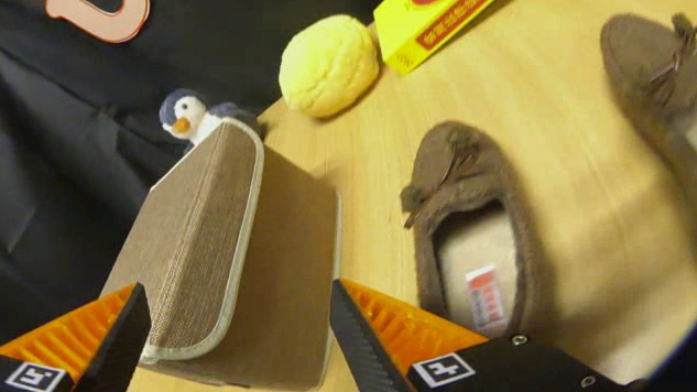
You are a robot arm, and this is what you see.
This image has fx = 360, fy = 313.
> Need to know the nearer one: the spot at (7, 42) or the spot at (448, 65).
The nearer one is the spot at (448, 65).
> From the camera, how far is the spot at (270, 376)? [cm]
About 25.5 cm from the camera.
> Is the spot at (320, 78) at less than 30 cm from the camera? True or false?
False
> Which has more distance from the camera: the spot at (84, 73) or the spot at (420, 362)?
I'd go with the spot at (84, 73).
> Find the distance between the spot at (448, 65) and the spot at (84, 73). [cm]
Close to 99.4 cm.
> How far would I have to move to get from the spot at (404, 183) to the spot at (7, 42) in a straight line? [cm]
approx 123.4 cm
